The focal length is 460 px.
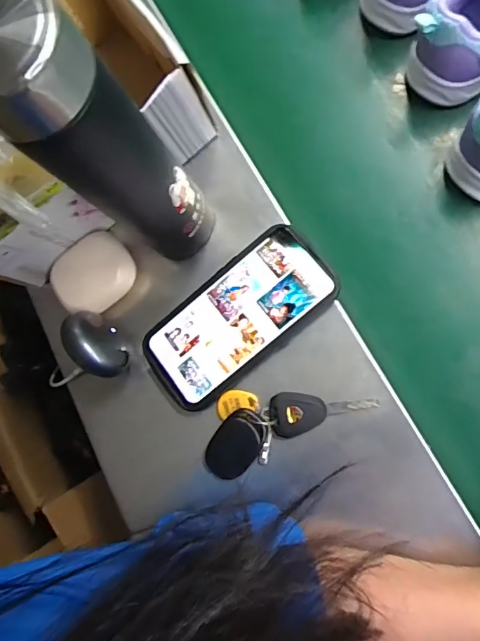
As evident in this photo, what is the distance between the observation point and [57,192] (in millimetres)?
341

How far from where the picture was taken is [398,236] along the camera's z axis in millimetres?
382

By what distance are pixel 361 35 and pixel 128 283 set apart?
0.314 m

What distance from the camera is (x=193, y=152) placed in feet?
1.338

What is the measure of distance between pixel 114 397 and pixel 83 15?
1.165 ft

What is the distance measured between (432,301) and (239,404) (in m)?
0.175

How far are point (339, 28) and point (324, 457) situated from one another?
1.271ft

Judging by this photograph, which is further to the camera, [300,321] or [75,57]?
[300,321]

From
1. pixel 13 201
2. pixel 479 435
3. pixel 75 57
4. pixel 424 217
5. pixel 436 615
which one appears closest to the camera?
pixel 75 57

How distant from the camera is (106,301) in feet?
1.310

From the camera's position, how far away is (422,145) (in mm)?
393

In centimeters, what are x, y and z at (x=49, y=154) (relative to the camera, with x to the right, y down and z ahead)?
(-9.8, -8.5, 23.5)

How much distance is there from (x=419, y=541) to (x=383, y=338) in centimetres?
14.7

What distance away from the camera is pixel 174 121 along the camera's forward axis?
0.362 m

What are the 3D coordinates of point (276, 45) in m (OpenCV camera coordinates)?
(0.034, -0.256, 0.428)

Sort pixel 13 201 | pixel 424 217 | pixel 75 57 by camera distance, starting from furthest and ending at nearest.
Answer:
1. pixel 424 217
2. pixel 13 201
3. pixel 75 57

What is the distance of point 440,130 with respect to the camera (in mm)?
390

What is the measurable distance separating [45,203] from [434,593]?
0.368m

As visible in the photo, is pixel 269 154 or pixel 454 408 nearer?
pixel 454 408

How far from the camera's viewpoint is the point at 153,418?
390mm

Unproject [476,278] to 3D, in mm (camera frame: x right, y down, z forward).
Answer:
(187, -33, 364)

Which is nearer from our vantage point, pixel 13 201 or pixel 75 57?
pixel 75 57

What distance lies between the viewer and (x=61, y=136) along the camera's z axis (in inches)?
8.68
